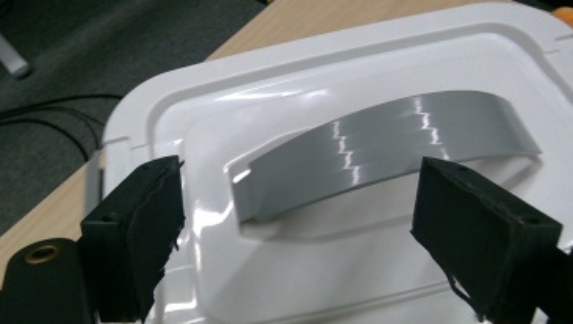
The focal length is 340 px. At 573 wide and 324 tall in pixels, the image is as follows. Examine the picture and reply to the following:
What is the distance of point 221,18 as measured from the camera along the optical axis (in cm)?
138.4

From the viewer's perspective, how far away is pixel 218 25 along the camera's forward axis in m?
1.363

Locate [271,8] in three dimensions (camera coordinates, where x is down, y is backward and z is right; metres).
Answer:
(-0.186, -0.410, -0.019)

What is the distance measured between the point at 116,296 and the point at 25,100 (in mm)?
1513

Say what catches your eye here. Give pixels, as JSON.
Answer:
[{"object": "curved grey handle", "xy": [384, 144]}]

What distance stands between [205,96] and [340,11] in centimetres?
27.2

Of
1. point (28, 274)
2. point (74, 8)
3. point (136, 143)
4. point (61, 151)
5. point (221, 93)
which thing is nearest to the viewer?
point (28, 274)

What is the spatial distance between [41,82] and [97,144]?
431 mm

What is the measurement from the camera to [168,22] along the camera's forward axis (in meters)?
1.392

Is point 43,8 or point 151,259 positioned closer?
point 151,259

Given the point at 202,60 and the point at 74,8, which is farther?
the point at 74,8

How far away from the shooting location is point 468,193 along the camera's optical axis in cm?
8.1

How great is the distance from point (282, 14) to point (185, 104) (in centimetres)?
26.2

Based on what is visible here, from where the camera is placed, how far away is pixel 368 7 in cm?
40.0

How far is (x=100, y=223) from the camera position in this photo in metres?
0.065

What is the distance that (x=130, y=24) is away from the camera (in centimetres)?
140.3

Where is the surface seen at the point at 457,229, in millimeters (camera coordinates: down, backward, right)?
(16, -84, 41)

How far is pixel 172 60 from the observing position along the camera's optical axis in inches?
50.46
